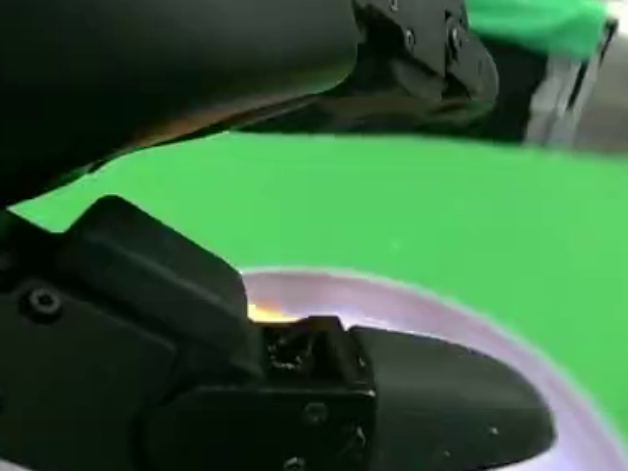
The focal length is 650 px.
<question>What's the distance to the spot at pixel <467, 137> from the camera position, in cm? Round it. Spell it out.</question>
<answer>eighty-eight centimetres</answer>
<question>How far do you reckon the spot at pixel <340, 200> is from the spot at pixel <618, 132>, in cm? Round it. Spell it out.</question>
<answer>two hundred ninety-three centimetres</answer>
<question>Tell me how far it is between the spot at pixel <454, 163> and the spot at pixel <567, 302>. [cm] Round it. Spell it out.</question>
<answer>eighteen centimetres</answer>
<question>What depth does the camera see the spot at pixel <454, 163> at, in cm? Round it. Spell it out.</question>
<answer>forty-nine centimetres</answer>
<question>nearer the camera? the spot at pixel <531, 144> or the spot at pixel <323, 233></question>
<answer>the spot at pixel <323, 233></answer>
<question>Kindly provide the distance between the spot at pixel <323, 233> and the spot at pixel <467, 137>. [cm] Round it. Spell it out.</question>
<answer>fifty-seven centimetres</answer>
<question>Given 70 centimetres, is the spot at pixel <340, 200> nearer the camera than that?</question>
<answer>yep</answer>
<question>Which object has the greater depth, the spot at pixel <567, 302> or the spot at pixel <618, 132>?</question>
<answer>the spot at pixel <618, 132></answer>
